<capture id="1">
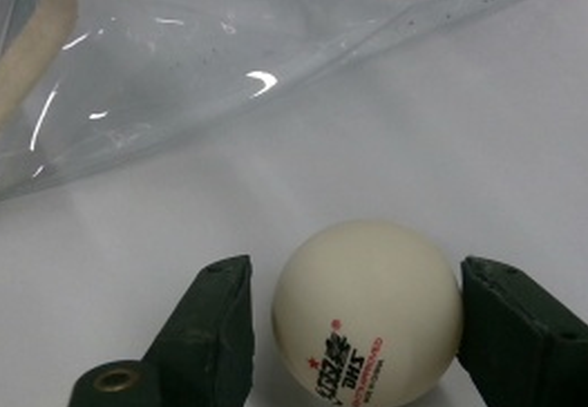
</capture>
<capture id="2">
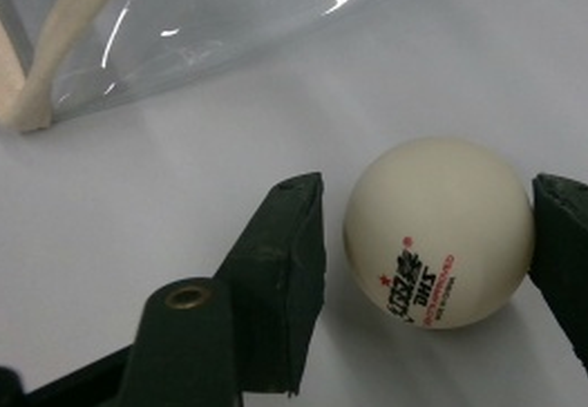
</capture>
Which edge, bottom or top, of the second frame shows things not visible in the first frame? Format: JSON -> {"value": "bottom"}
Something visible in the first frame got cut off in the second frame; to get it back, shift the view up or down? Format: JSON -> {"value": "up"}
